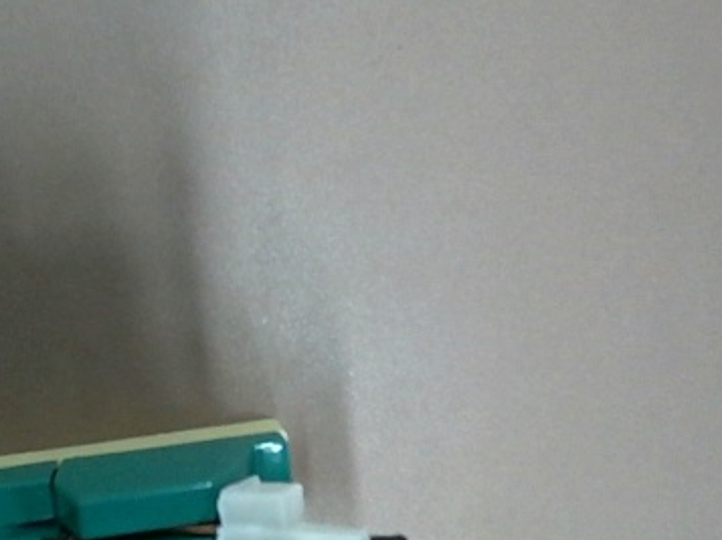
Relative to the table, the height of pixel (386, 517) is 0 mm.
